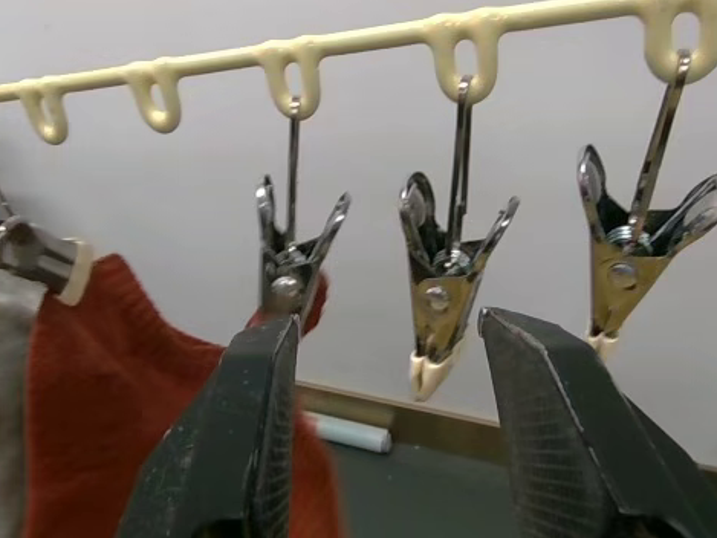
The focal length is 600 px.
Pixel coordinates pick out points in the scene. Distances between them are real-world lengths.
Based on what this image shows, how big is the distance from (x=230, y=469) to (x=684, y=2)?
0.160 metres

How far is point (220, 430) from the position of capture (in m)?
0.068

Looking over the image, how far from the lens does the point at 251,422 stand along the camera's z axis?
6.9cm

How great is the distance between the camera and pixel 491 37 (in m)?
0.172

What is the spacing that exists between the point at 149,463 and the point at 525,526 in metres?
0.054

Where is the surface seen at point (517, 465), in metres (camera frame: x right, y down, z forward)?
(0.024, 0.030, 0.091)

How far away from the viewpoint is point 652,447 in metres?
0.066

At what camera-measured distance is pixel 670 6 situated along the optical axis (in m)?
0.154

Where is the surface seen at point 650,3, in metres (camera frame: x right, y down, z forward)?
(0.075, -0.068, 0.154)

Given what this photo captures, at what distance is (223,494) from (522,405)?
0.155 feet

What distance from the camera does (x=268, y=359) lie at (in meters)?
0.079

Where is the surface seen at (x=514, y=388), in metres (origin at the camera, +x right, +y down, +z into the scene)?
(0.024, 0.019, 0.093)

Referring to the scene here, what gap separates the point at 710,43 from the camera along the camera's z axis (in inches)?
6.23

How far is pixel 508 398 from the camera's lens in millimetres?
98

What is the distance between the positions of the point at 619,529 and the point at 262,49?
0.540 feet

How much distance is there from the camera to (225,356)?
3.25 inches
